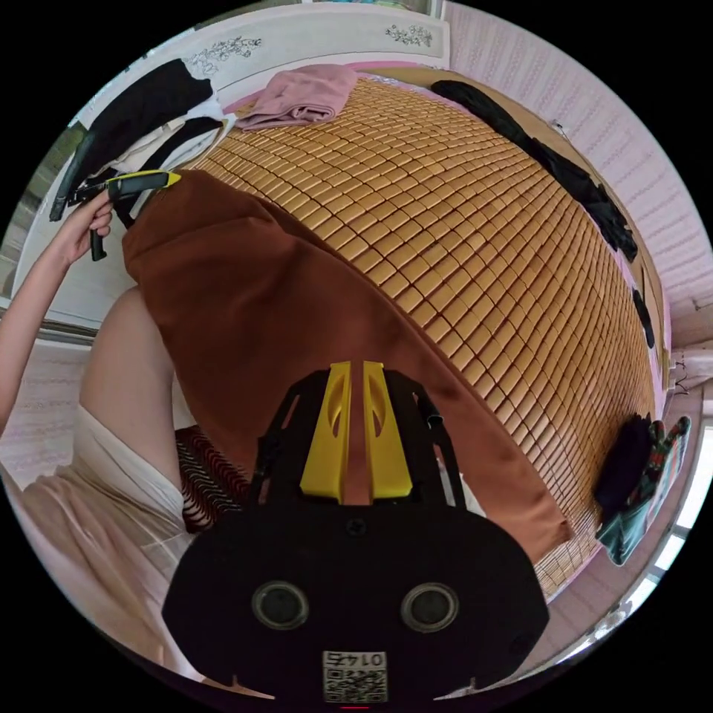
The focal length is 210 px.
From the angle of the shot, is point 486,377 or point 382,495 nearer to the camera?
point 382,495

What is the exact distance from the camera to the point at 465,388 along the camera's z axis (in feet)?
0.666

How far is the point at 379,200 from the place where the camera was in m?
0.252

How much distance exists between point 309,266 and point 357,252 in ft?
0.237

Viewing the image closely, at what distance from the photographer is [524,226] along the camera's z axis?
26.0cm

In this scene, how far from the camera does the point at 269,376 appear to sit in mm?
204

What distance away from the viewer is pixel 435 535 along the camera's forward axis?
0.133ft

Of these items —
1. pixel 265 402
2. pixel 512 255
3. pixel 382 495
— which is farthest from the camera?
pixel 512 255

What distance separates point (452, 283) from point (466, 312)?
4.3 centimetres

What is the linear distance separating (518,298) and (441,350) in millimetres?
169

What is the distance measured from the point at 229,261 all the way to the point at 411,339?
0.757ft

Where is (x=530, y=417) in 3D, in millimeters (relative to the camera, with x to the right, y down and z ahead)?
(256, 78, 239)

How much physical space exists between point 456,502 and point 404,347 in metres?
0.164

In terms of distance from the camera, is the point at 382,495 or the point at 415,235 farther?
the point at 415,235

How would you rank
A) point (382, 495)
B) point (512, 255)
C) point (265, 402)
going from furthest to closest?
point (512, 255)
point (265, 402)
point (382, 495)

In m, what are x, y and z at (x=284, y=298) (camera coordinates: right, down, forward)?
(-0.079, -0.070, 0.208)

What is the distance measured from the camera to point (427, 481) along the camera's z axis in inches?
2.31

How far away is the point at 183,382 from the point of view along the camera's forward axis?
20.5 cm

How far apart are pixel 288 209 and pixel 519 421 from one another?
0.454 meters

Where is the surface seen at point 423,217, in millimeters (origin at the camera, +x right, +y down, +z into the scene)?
(97, -214, 253)

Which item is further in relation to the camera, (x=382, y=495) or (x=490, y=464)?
(x=490, y=464)

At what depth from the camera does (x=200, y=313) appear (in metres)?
0.205

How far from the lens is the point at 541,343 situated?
0.250m
